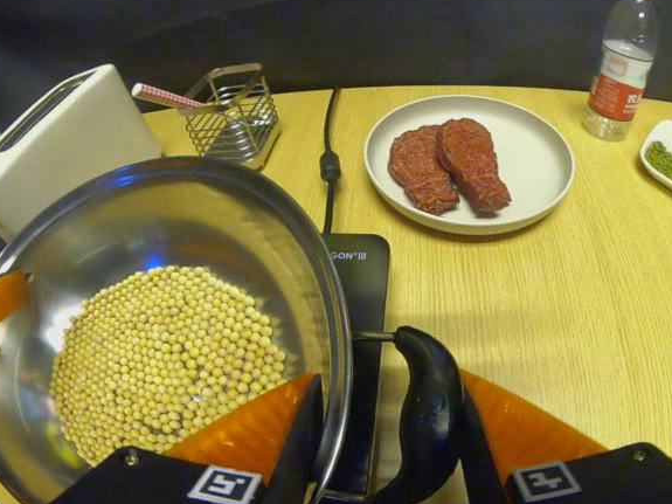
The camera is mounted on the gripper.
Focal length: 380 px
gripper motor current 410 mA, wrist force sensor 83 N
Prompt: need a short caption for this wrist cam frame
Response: Gripper view of a kitchen-style tabletop

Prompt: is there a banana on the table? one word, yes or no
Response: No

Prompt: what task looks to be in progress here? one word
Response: Cooking

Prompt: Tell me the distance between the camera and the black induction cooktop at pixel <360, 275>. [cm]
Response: 23.9 cm.

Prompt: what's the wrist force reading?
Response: 83 N

